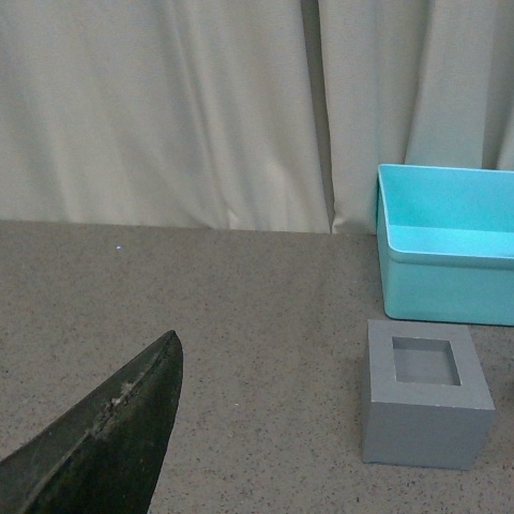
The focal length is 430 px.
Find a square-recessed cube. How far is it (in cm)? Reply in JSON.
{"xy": [426, 401], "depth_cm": 31.5}
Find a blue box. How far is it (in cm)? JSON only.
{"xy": [452, 224], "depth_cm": 67.2}
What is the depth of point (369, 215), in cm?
64.6
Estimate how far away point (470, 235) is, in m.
0.667
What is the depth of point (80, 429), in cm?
6.7
